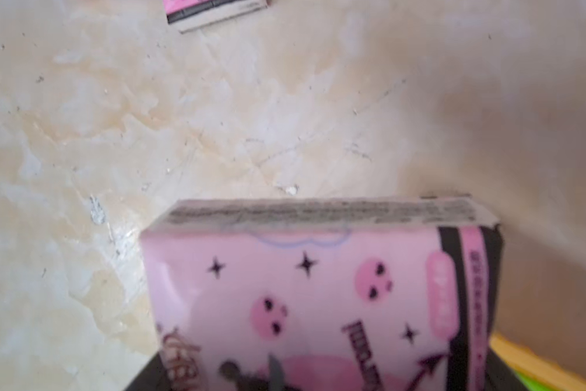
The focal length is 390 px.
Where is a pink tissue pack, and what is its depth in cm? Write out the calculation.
Location: (323, 306)
Opposite edges: (158, 338), (488, 333)
Apparent size = √((488 - 158)² + (338 - 333)²) = 330 px
Real size ≈ 5.9 cm
Distance from the camera = focal length · real size / apparent size = 390 · 5.9 / 330 = 7.0 cm
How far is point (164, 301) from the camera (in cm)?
6.9
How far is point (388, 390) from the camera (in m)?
0.071
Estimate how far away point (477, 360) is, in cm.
7.1
